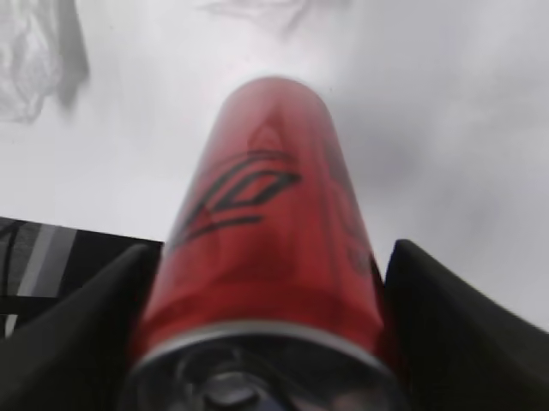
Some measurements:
[request] What's the range from the camera to the spot at pixel (309, 16)?
A. 45 mm B. 89 mm C. 336 mm D. 172 mm
[reply] D
[request] Is the spot at pixel (395, 381) located more distant from the camera compared to the spot at pixel (355, 157)?
A. Yes B. No
[reply] B
[request] How far is the spot at pixel (95, 118) from me, looking through this camera?
A. 199 mm B. 368 mm C. 107 mm
[reply] A
[request] Depth estimate for the spot at pixel (344, 282), please.
A. 9 mm B. 19 mm C. 81 mm D. 39 mm
[reply] C
[request] Looking at this photo, what's the depth of the spot at pixel (124, 318)?
A. 98 mm B. 195 mm
[reply] A
[request] Depth of the spot at pixel (413, 300) from the viewer?
A. 183 mm B. 99 mm
[reply] B
[request] Estimate the real-world distance between the spot at pixel (95, 118) and the spot at pixel (344, 282).
A. 161 mm B. 77 mm C. 339 mm
[reply] A
